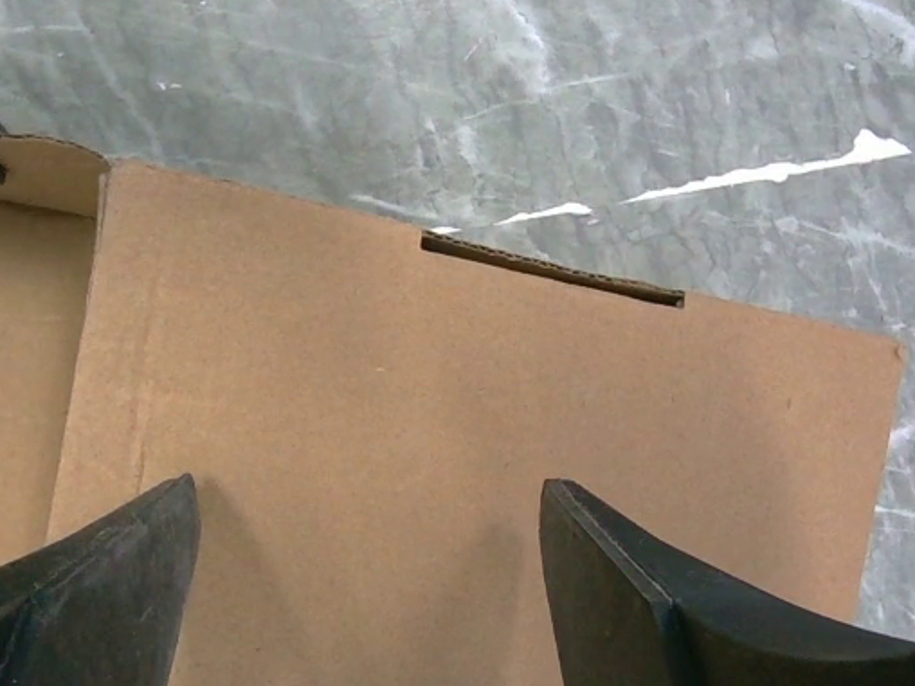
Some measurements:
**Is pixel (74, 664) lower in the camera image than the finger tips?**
yes

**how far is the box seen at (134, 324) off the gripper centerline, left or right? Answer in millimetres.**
left 45

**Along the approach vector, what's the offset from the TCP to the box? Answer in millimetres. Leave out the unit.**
24

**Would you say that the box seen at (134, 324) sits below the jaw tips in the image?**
no

